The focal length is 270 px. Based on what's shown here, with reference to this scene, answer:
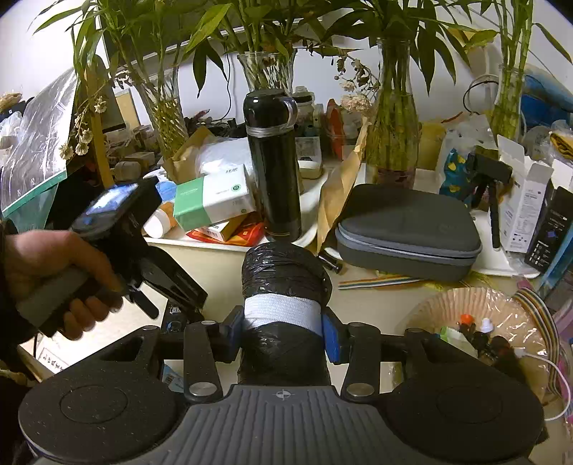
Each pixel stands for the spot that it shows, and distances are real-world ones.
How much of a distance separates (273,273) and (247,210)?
31.6 cm

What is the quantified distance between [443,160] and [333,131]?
1.278 feet

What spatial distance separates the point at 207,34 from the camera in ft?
0.843

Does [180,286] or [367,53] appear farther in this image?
[367,53]

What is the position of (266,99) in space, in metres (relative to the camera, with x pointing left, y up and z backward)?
(0.020, 0.178, -0.288)

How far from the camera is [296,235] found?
17.34 inches

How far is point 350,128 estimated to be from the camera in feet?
2.342

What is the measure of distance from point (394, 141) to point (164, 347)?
47.9 cm

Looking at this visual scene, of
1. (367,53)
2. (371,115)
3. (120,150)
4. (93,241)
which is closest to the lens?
(93,241)

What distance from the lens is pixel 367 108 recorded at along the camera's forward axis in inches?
11.26

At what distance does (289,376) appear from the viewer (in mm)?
94

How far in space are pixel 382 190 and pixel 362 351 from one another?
0.366m

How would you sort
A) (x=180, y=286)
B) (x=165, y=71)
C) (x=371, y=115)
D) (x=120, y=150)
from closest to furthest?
(x=180, y=286), (x=371, y=115), (x=165, y=71), (x=120, y=150)

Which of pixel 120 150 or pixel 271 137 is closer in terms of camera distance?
pixel 271 137

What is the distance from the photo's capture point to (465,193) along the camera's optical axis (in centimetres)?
40.5

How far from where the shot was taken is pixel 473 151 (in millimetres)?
359

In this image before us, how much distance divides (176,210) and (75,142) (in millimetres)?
229

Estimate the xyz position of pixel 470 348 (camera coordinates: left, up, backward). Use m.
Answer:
(-0.211, -0.113, -0.233)

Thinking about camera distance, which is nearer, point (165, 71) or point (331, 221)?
point (331, 221)

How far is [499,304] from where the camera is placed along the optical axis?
0.271m

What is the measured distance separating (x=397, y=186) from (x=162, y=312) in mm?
462

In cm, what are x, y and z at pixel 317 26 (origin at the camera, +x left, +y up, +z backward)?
(-6.5, 41.6, -37.1)

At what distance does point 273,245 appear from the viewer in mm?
146
